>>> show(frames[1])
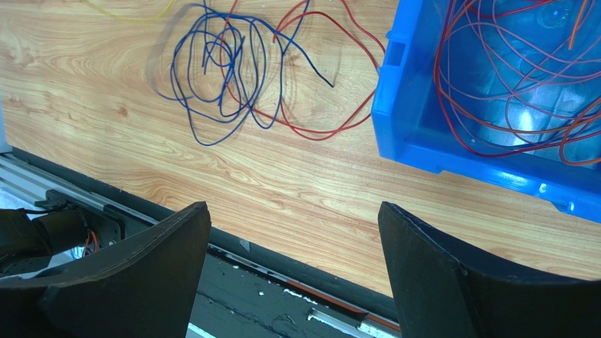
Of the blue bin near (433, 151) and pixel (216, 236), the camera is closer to the blue bin near (433, 151).
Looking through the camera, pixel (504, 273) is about 6.7 centimetres away.
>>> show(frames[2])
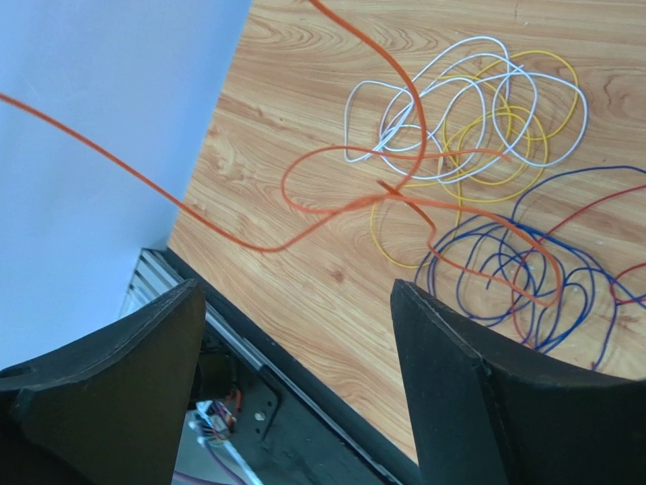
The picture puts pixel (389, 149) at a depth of 47.5 centimetres.
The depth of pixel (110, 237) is 72.2 centimetres.
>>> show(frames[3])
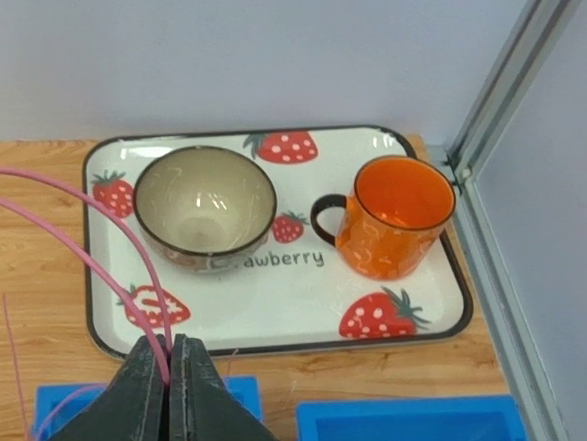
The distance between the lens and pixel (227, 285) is 62.7 centimetres.
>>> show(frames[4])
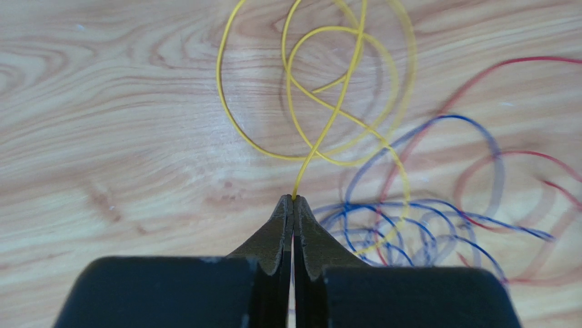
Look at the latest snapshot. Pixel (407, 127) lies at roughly 20.5 centimetres from the camera.
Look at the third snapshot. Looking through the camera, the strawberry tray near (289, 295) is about 63.3 centimetres away.
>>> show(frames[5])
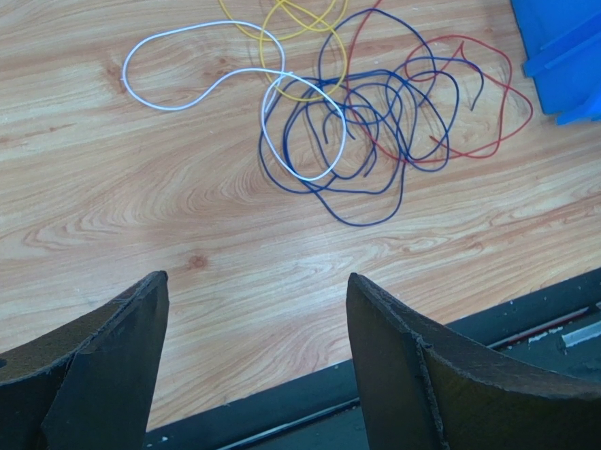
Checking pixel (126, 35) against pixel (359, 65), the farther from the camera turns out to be pixel (359, 65).
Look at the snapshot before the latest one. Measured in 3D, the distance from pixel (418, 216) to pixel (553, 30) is 15.0 centimetres.
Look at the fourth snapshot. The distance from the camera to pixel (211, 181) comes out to 21.2 centimetres.
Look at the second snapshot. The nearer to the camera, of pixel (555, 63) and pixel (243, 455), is pixel (555, 63).
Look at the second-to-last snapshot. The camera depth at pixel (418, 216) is 23.5 centimetres.
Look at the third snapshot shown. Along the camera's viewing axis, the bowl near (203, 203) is 64.3 centimetres out.
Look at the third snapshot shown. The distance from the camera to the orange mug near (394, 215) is 64.9 centimetres.
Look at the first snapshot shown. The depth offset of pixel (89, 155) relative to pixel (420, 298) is 39.9 centimetres.
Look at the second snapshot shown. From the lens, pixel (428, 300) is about 12.2 centimetres away.
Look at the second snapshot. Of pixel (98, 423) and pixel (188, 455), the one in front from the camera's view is pixel (98, 423).
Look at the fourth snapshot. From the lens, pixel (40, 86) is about 17.9 centimetres away.
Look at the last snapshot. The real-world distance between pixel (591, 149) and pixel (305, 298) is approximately 34.2 centimetres.
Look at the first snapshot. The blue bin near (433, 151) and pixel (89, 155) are 49.7 centimetres apart.
